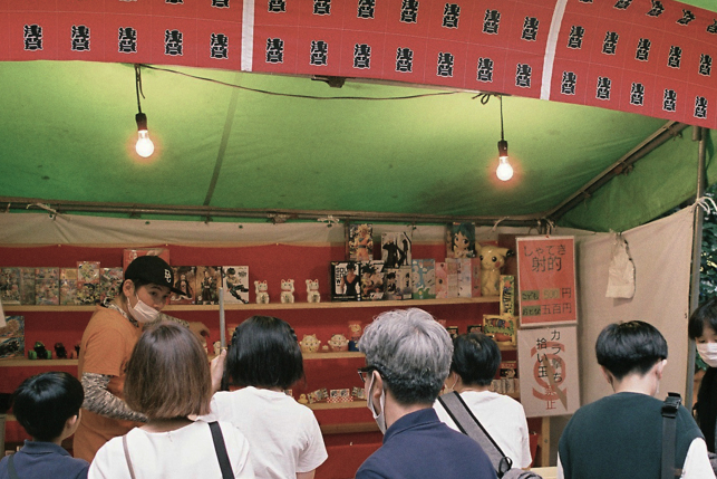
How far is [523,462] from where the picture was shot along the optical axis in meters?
2.67

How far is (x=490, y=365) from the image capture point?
2.67m

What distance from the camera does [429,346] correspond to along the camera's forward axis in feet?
5.29

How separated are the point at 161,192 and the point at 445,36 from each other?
2563 millimetres

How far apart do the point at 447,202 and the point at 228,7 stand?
2.87 metres

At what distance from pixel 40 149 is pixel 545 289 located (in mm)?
3506

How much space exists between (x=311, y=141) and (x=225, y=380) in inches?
58.5

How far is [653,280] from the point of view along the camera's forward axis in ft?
15.2

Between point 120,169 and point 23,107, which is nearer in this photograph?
point 23,107

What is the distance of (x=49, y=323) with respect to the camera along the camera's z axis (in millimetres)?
5096

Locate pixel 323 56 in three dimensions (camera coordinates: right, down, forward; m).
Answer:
(-0.13, -0.73, 2.97)

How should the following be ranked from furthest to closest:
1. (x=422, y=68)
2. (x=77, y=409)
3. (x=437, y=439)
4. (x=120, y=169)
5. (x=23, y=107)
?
(x=120, y=169)
(x=23, y=107)
(x=422, y=68)
(x=77, y=409)
(x=437, y=439)

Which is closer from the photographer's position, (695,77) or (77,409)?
(77,409)

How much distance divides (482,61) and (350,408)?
3.17m

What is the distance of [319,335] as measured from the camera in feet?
18.2

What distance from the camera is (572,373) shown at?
17.6 feet

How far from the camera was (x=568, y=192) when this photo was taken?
540 centimetres

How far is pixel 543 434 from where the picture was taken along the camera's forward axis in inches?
216

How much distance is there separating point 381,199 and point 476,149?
36.6 inches

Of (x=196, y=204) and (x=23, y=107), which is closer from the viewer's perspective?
(x=23, y=107)

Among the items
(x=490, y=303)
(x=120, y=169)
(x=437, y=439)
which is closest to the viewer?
(x=437, y=439)

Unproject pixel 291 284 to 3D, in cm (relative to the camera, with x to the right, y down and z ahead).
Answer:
(-49, 33, 539)

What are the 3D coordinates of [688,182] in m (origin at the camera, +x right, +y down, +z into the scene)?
(2.04, -0.35, 4.37)
